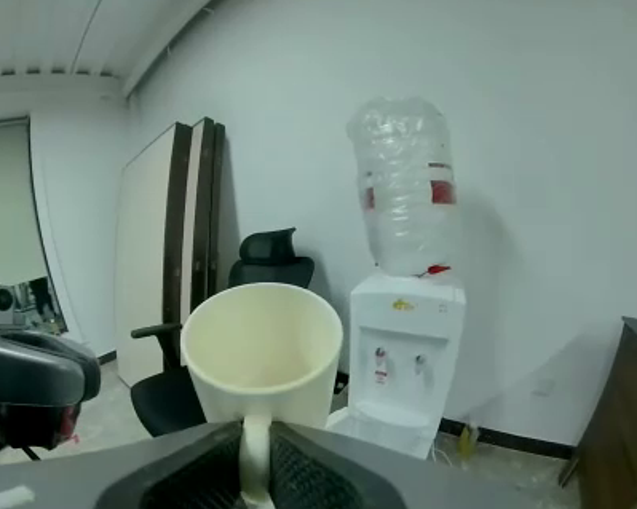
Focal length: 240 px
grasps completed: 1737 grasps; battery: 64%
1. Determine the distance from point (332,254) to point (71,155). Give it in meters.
~2.42 m.
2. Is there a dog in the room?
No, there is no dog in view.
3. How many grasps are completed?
1737 grasps
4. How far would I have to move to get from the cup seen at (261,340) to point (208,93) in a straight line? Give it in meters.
~1.92 m.
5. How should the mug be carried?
By its handle, kept upright.
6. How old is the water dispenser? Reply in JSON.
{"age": null, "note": "can't tell from the photo"}
